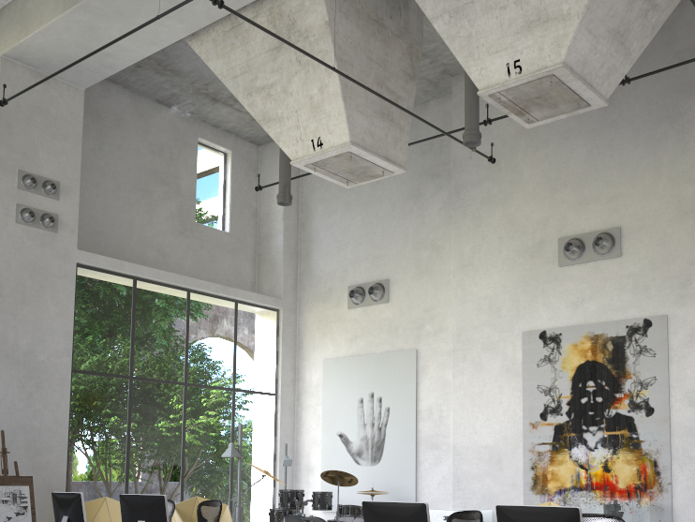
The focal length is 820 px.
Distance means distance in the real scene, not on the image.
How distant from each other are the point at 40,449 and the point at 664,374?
30.8 ft

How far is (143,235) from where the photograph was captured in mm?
15739

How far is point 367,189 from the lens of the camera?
16.7 m

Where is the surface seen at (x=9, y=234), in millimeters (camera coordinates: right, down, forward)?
(-5084, -357, 12938)

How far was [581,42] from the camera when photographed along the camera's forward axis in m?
9.30

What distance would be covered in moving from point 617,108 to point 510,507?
8.55 meters

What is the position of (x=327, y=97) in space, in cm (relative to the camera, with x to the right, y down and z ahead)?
(-25, -210, 1130)

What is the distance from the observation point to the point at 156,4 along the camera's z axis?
12.0m

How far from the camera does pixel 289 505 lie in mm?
13640

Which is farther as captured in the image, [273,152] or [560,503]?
[273,152]

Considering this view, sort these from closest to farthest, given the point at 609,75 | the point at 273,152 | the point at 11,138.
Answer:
the point at 609,75, the point at 11,138, the point at 273,152

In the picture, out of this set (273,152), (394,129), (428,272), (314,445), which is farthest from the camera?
(273,152)

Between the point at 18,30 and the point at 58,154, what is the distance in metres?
1.83

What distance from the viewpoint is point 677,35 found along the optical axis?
41.1 feet

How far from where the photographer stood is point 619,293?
40.0ft

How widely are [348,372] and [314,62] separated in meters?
6.60

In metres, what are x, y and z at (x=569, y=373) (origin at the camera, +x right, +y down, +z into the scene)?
(3.41, 1.71, 12.41)

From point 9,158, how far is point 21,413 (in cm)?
387

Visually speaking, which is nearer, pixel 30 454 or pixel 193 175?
pixel 30 454

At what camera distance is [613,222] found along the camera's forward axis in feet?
41.1

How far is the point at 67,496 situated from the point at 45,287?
4.18 m

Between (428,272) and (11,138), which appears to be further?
(428,272)

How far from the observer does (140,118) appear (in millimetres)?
16179
